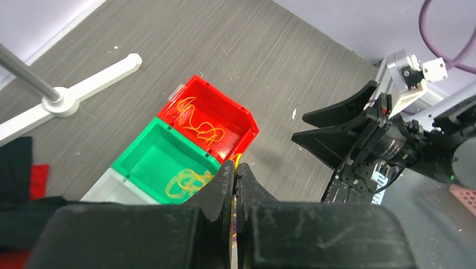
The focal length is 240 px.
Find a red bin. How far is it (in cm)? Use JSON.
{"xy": [202, 113], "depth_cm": 55.7}
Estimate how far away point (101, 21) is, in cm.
58.4
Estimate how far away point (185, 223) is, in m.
0.036
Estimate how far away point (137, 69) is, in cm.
56.5
